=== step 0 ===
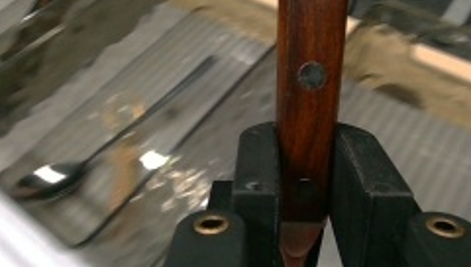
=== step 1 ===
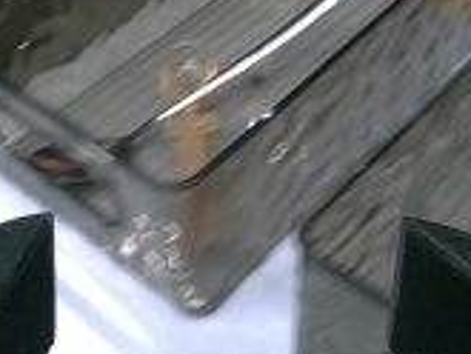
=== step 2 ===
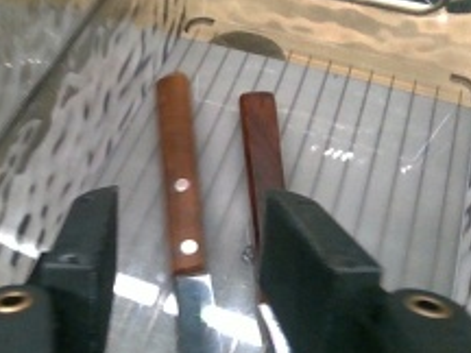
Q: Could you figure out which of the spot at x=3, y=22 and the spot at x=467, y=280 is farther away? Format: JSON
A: {"result": "spot at x=467, y=280"}
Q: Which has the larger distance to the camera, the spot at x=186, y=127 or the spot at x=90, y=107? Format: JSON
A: {"result": "spot at x=186, y=127"}
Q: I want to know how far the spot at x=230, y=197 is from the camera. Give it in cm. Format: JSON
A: {"result_cm": 20.5}
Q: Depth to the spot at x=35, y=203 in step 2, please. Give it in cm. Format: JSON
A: {"result_cm": 15.5}
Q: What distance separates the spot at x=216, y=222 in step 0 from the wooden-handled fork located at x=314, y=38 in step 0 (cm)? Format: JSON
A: {"result_cm": 3.8}
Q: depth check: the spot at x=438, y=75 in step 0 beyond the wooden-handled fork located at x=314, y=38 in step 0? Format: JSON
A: {"result": true}
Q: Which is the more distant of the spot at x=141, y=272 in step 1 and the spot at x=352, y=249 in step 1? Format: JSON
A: {"result": "spot at x=141, y=272 in step 1"}
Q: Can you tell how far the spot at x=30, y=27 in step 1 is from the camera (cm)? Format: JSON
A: {"result_cm": 29.5}
